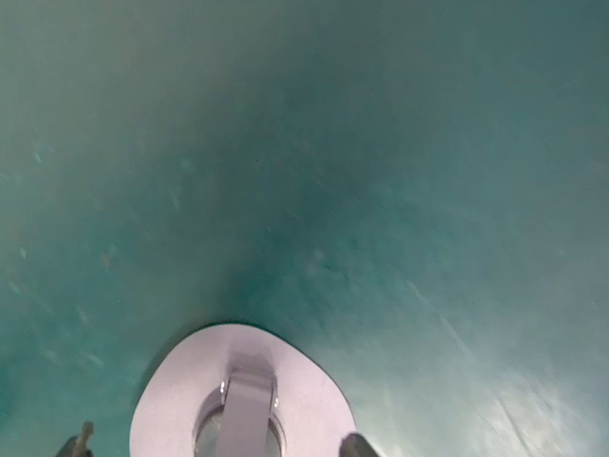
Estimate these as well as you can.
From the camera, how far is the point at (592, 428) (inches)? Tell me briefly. Somewhere near 6.4 inches.
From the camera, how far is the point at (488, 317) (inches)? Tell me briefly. Somewhere near 6.2 inches.
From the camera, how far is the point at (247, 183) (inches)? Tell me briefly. Somewhere near 6.1 inches.
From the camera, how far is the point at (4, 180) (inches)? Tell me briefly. Somewhere near 6.1 inches.
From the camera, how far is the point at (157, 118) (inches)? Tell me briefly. Somewhere near 6.0 inches.
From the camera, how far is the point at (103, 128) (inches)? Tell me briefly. Somewhere near 6.0 inches.
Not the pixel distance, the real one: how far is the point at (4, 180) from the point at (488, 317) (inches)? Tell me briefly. Roughly 7.6 inches in a straight line.
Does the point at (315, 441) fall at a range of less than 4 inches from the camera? No.
